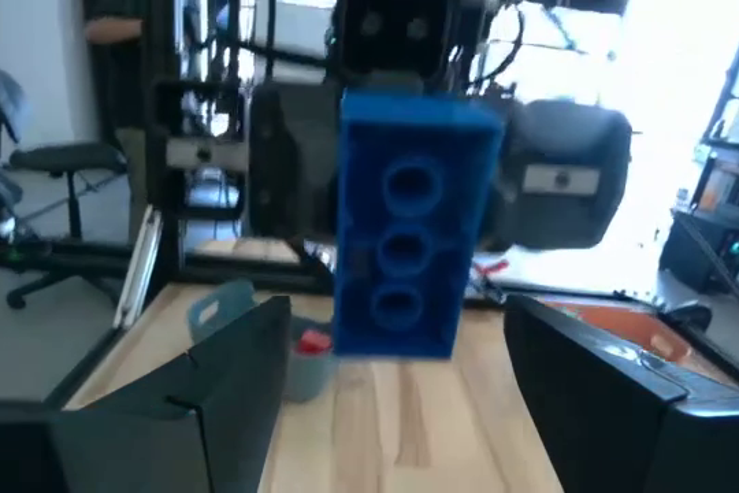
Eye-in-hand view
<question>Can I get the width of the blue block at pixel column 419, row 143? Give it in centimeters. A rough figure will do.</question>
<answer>around 3 cm</answer>
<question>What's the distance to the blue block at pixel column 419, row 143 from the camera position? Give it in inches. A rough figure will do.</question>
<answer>around 3 in</answer>
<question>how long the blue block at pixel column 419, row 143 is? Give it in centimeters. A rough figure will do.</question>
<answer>around 6 cm</answer>
